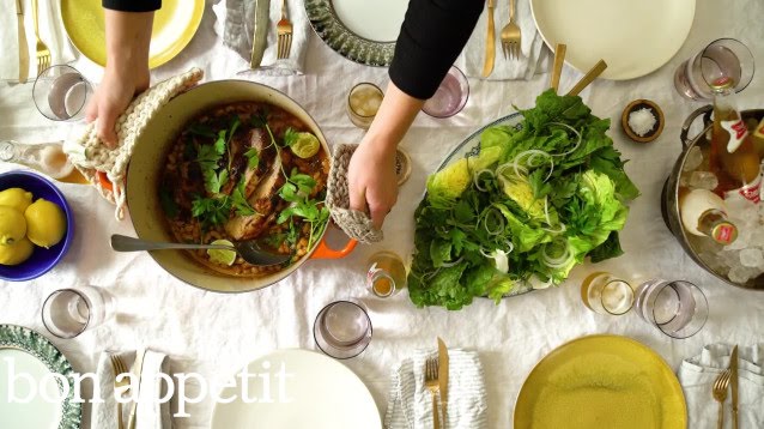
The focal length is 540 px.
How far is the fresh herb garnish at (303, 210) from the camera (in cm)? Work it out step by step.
Edges: (294, 167), (294, 243)
Physical size ≈ 13.3 cm
Size in the image = 243 - 167 = 76 px
Distance = focal length × physical size / size in the image = 540 × 13.3 / 76 = 94.5 cm
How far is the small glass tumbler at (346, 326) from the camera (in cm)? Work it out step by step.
Edges: (312, 330), (373, 330)
Physical size ≈ 11.7 cm
Size in the image = 373 - 312 = 61 px
Distance = focal length × physical size / size in the image = 540 × 11.7 / 61 = 103.6 cm
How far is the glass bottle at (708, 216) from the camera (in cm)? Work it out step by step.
Edges: (682, 225), (735, 225)
Physical size ≈ 9.3 cm
Size in the image = 735 - 682 = 53 px
Distance = focal length × physical size / size in the image = 540 × 9.3 / 53 = 94.8 cm
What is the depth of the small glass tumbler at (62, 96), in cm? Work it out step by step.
Edges: (31, 92), (92, 92)
Physical size ≈ 11.9 cm
Size in the image = 92 - 31 = 61 px
Distance = focal length × physical size / size in the image = 540 × 11.9 / 61 = 105.3 cm
